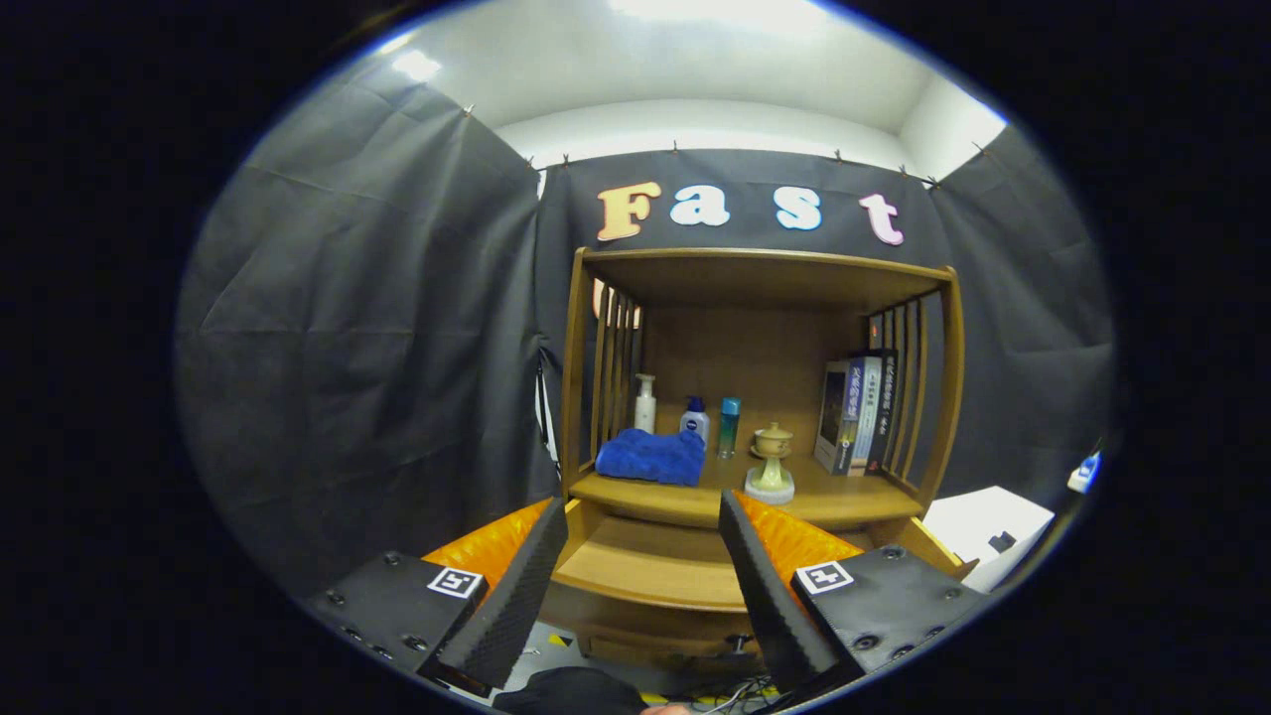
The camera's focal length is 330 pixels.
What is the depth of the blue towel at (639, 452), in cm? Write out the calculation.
Real span ≈ 16.6 cm
Edge pixels: (600, 449), (704, 459)
Span in pixels = √((704 − 600)² + (459 − 449)²) = 104 px
Distance = focal length × real span / span in pixels = 330 × 16.6 / 104 = 52.7 cm
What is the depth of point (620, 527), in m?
0.495
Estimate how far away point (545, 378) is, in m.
1.303
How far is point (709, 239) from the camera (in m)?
1.241
